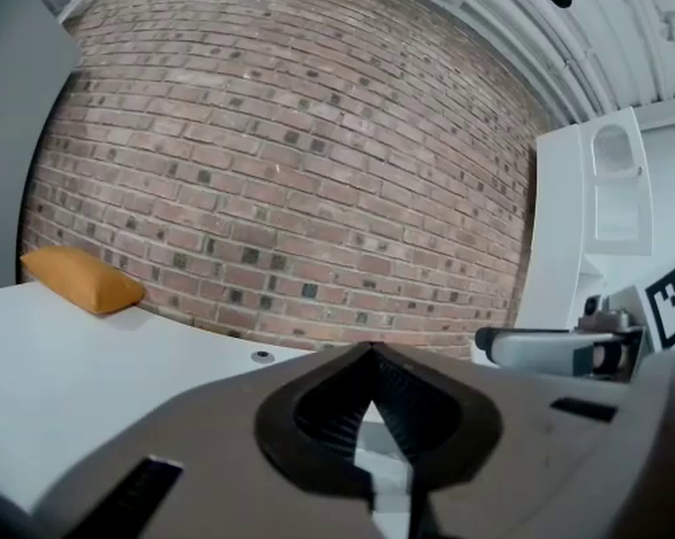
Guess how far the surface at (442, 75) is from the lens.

21.4 inches

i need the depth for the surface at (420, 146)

22.8 inches

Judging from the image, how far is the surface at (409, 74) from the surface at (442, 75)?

7.2 inches

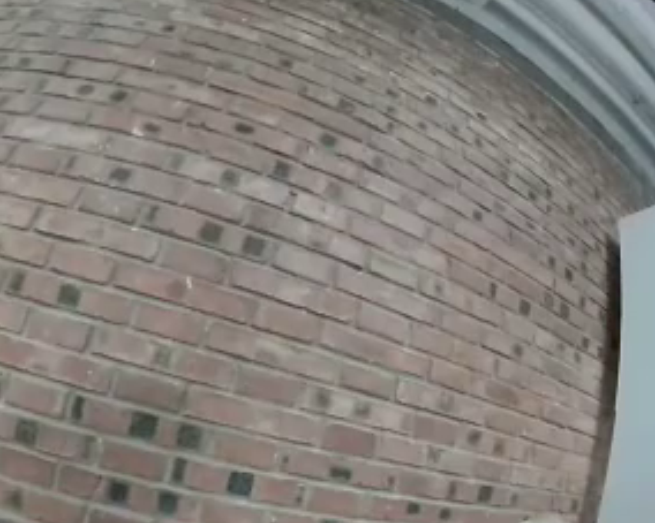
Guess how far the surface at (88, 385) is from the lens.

18.3 inches

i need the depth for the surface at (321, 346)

24.0 inches

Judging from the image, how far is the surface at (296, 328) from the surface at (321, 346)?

2.2 inches

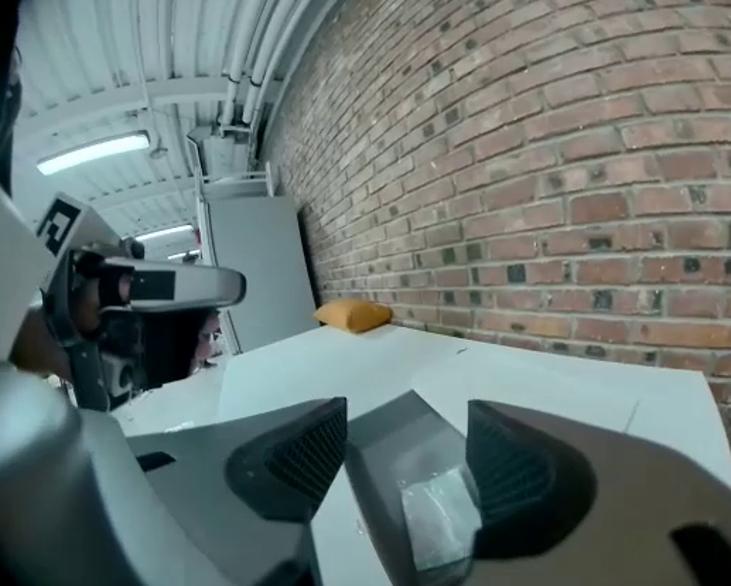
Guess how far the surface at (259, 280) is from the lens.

45.4 inches

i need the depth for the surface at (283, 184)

63.8 inches

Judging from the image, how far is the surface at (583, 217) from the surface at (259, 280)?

52.3 inches

